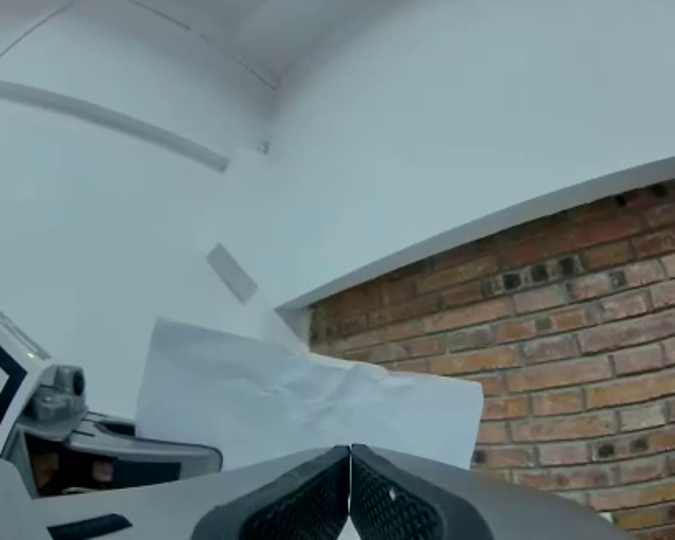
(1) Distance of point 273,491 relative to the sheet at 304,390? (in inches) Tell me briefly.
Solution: Straight-line distance, the sheet at 304,390 to point 273,491: 5.0 inches.
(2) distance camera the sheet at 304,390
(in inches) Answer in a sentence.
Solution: The distance between the camera and the sheet at 304,390 comes out to 7.0 inches.
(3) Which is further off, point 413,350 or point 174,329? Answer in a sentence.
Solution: Of point 413,350 and point 174,329, the one farther from the camera is point 413,350.
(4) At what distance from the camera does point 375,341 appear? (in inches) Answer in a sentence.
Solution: The distance between the camera and point 375,341 comes out to 29.4 inches.
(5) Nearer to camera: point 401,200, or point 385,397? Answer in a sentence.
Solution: Of point 401,200 and point 385,397, the camera is closer to point 385,397.
